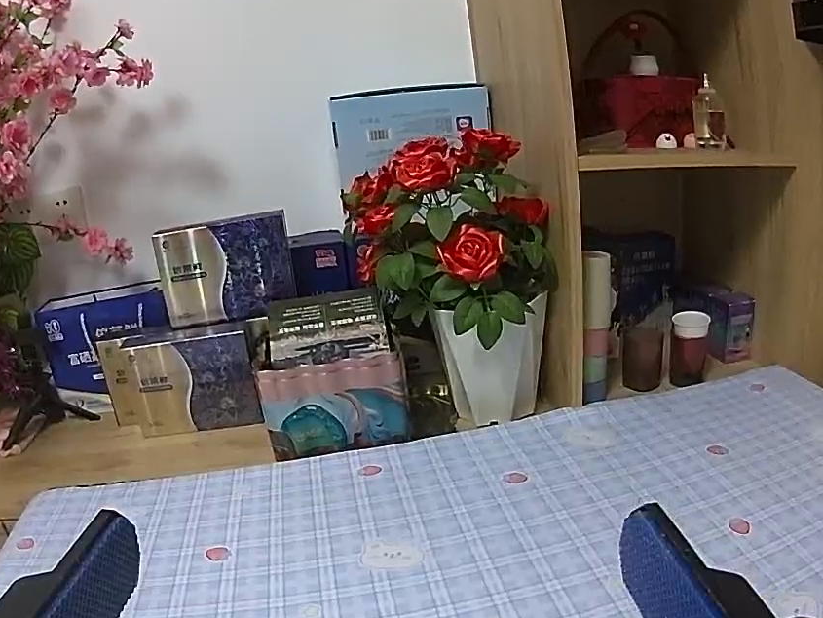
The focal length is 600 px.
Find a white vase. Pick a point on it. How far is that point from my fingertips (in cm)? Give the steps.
Where the fingertips would meet: at (373, 495), depth ≈ 13.1 cm
White vase: at (489, 383), depth ≈ 84.0 cm
Forward = object depth - fingertip depth = 84.0 - 13.1 = 70.9 cm
Right of the fingertips ≈ 16.3 cm
Down from the fingertips ≈ 2.8 cm
Distance = √(forward² + right² + down²) = √(70.9² + 16.3² + 2.8²) = 72.8 cm
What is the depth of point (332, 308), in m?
0.945
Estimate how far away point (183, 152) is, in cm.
102.6
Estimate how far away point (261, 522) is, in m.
0.662
